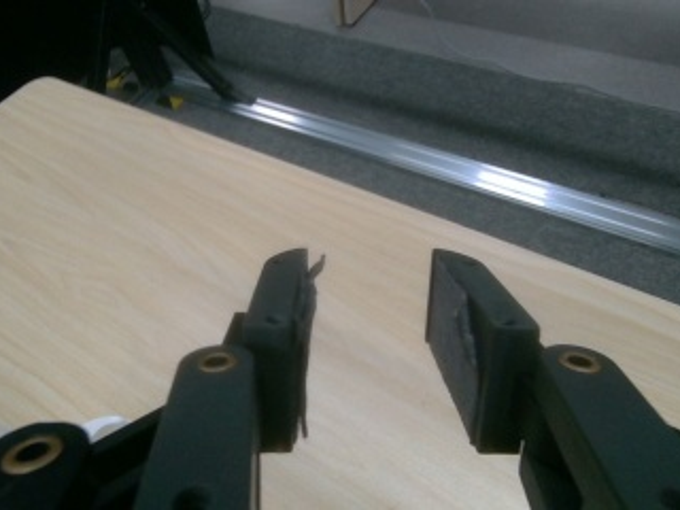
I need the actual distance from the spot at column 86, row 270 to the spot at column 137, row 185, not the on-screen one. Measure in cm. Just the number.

8.4

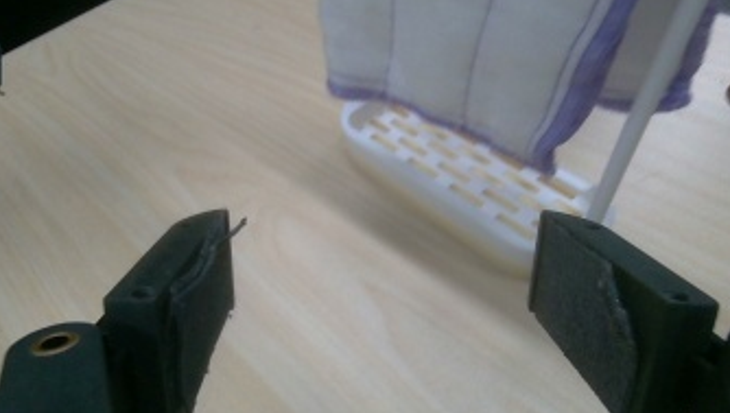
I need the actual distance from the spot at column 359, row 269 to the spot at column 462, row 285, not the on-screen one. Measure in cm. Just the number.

5.3

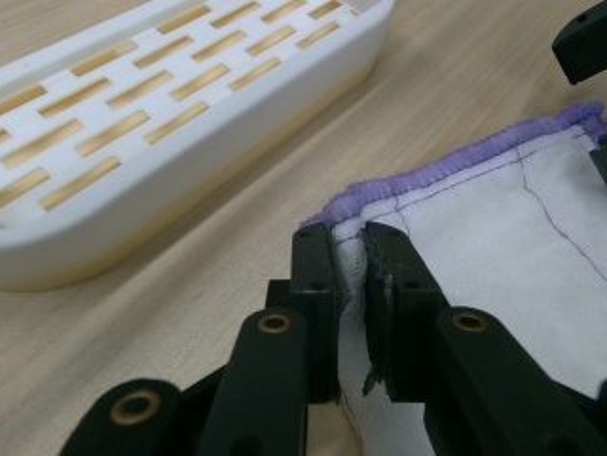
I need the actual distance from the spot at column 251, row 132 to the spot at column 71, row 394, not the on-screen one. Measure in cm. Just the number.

7.9

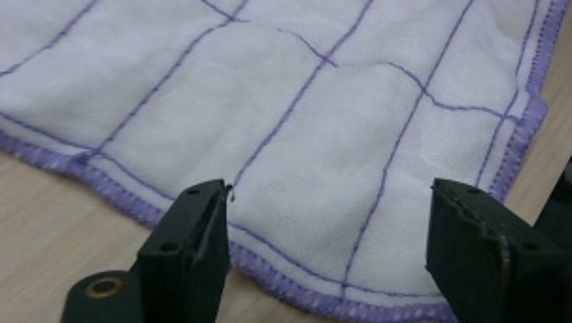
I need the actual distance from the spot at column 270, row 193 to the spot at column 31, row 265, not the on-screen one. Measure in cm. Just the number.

7.0

